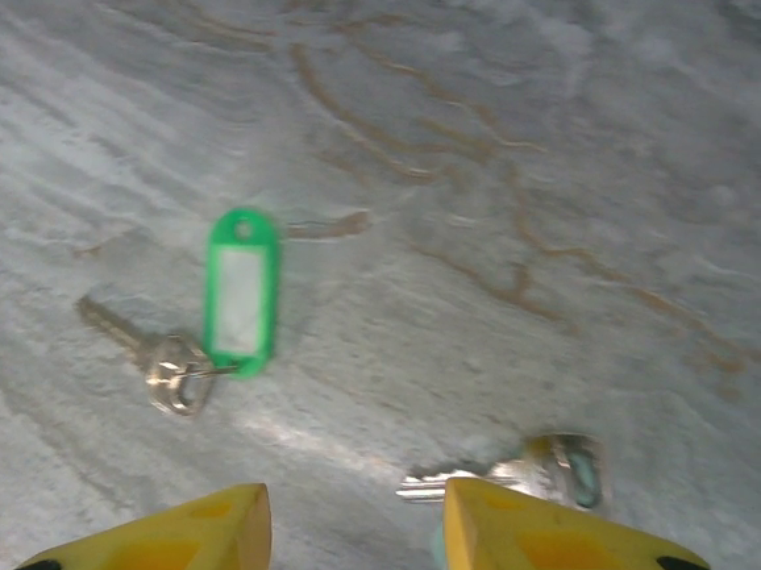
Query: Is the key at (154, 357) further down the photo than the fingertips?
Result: no
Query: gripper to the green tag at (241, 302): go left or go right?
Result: left
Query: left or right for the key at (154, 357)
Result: left
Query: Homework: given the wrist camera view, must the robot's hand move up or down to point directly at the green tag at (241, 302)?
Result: up
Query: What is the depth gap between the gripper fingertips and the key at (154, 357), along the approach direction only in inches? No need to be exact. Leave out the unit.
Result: 3
